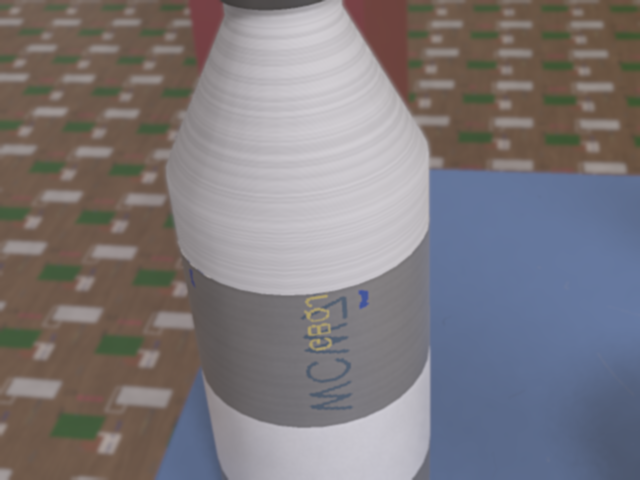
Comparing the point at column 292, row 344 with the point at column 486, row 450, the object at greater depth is the point at column 486, row 450.
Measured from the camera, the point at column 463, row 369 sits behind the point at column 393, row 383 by 11 cm.
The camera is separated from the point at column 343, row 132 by 20 cm.
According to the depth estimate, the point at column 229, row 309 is 22 cm from the camera.
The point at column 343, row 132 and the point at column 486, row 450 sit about 15 cm from each other.
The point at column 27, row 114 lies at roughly 234 cm from the camera.
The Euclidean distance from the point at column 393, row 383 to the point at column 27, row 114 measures 225 cm.
